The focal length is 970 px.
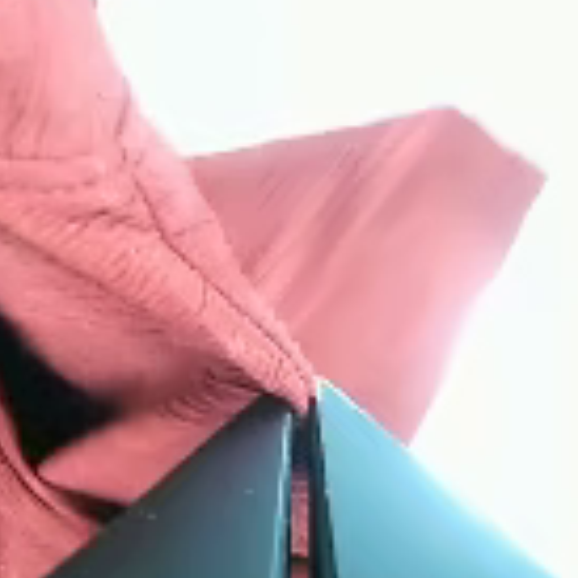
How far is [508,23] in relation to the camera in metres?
0.513

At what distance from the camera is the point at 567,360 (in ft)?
1.582

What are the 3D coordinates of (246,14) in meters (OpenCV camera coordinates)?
(-0.021, -0.138, 0.489)

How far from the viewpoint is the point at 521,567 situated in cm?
14.9

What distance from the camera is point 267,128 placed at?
47.9 cm

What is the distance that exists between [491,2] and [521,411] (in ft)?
0.711

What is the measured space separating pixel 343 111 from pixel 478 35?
0.286 ft

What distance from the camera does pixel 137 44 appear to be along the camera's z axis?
1.567 ft

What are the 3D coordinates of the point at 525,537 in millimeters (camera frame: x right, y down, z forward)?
(113, 119, 462)

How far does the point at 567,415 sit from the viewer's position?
1.564ft

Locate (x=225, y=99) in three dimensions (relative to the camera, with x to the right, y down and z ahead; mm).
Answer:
(-31, -94, 478)

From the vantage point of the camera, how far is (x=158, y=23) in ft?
1.579

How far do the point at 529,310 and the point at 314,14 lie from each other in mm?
186

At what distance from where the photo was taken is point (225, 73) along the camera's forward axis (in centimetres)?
48.1

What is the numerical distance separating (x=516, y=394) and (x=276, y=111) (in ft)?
0.602

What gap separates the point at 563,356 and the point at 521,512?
0.264ft

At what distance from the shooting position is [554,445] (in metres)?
0.473
